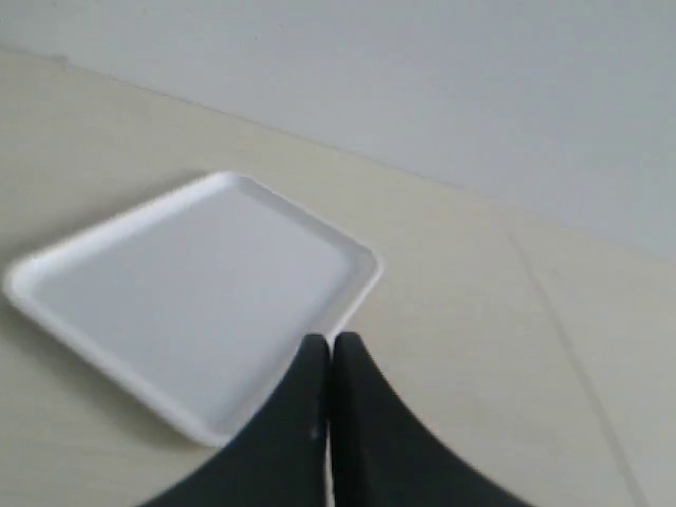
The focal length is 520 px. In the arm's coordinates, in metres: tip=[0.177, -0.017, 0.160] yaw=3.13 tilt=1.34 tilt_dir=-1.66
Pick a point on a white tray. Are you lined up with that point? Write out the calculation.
White tray: at (186, 296)
Going straight down, the gripper lands: below the picture
Offset right in the picture ~ -0.047 m
Offset up in the picture ~ 0.208 m
Picture right, in the arm's axes = (cos(yaw), sin(yaw)) = (cos(3.13), sin(3.13)) = (-1.000, 0.012)
Picture up, in the arm's axes = (-sin(yaw), cos(yaw)) = (-0.012, -1.000)
Move = offset right * picture right + offset up * picture up = -0.047 * (-1.000, 0.012) + 0.208 * (-0.012, -1.000) = (0.045, -0.209) m
Goal = tip + move = (0.177, -0.017) + (0.045, -0.209) = (0.222, -0.226) m
Distance to move = sqrt(0.045**2 + (-0.209)**2) = 0.214 m
Lined up (within 0.02 m)? 0.214 >= 0.02, so no
